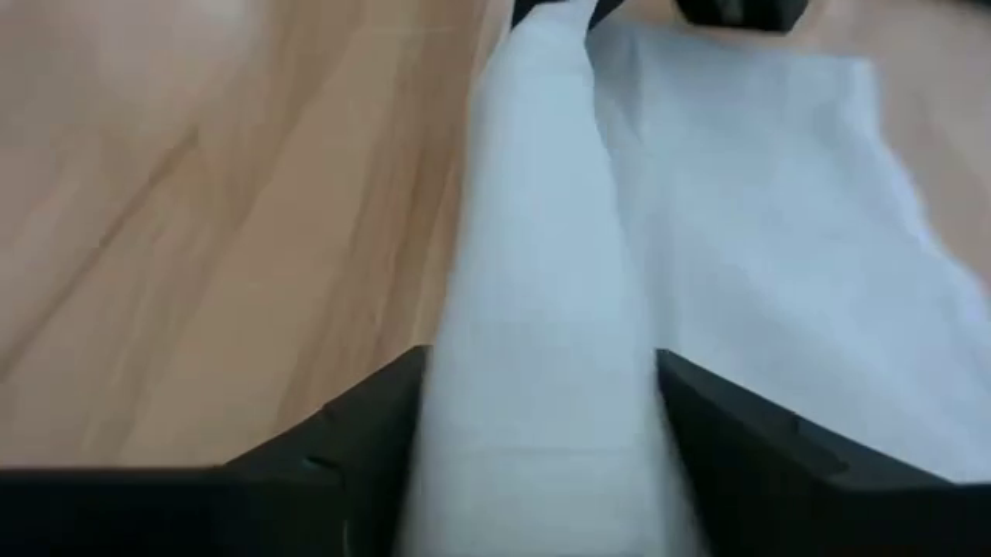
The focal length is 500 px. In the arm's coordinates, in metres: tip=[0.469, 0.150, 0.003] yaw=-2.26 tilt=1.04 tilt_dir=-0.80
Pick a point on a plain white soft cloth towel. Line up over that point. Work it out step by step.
Plain white soft cloth towel: pixel (533, 310)
Spot straight below the gripper: (548, 365)
Error right in the image ≈ -0.007 m
Error up in the image ≈ 0.002 m
Image right, in the arm's axes = (cos(yaw), sin(yaw)) = (cos(-2.26), sin(-2.26)) = (-0.636, -0.772)
Image up, in the arm's axes = (-sin(yaw), cos(yaw)) = (0.772, -0.636)
Move = error right * image right + error up * image up = -0.007 * (-0.636, -0.772) + 0.002 * (0.772, -0.636) = (0.006, 0.004) m
Goal = tip + move = (0.469, 0.150) + (0.006, 0.004) = (0.475, 0.154) m
Distance to move = sqrt(0.006^2 + 0.004^2) = 0.007 m
Lined up already (within 0.02 m)? 0.007 < 0.02, so yes
